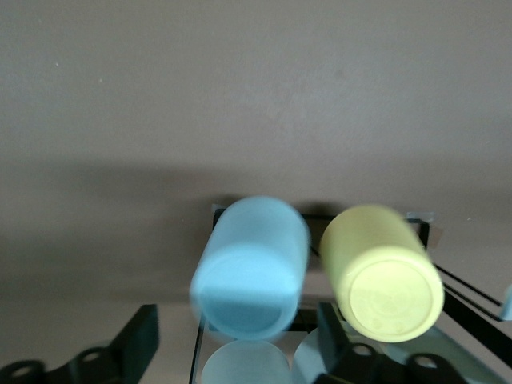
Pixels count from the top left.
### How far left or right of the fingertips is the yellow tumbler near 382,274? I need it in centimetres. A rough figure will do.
8 centimetres right

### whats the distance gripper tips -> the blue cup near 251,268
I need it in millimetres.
~26 millimetres

